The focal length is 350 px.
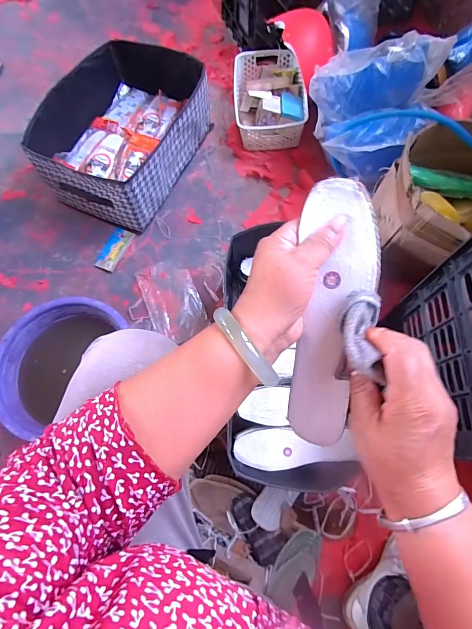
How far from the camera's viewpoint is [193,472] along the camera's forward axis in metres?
0.717

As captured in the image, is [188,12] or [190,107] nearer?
[190,107]

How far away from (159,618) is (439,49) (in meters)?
0.983

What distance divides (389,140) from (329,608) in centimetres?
96.8

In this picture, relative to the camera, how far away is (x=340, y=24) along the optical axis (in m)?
0.928

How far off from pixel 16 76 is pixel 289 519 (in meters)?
1.509

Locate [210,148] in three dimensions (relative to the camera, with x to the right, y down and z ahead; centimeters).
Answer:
(-7.3, -48.6, 103.1)

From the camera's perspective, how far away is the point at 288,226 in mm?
292

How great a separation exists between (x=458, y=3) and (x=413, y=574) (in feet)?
4.943

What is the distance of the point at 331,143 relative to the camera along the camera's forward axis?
79.4 cm

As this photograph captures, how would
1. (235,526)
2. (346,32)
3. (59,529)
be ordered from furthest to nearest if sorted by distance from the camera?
(346,32) > (235,526) > (59,529)

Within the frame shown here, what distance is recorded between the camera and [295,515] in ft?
2.234

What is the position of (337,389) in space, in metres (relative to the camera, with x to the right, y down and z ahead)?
(0.085, 0.063, 0.293)

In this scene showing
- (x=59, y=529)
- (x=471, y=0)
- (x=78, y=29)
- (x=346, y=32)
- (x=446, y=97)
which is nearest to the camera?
(x=59, y=529)

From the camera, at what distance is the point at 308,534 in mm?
643

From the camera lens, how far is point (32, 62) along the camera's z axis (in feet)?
3.963

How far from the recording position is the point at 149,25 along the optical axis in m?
1.238

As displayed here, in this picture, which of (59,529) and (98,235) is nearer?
(59,529)

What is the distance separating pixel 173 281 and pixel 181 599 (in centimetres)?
72.8

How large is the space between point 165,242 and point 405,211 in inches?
22.48

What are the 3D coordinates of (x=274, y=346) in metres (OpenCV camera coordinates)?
(0.030, 0.025, 0.276)

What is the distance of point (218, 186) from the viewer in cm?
100.2

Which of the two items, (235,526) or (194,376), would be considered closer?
(194,376)
